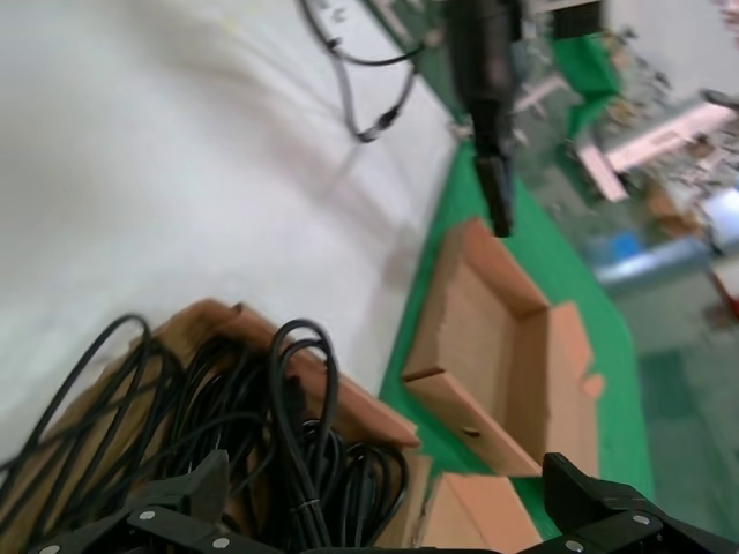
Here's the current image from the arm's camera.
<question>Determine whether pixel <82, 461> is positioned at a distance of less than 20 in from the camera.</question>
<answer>Yes</answer>
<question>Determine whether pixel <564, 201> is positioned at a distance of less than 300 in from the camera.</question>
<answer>Yes</answer>
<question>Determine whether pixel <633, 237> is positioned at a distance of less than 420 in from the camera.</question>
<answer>Yes</answer>
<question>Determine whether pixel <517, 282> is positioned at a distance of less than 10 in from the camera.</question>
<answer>No</answer>
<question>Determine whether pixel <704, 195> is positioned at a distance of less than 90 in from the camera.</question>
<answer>No</answer>
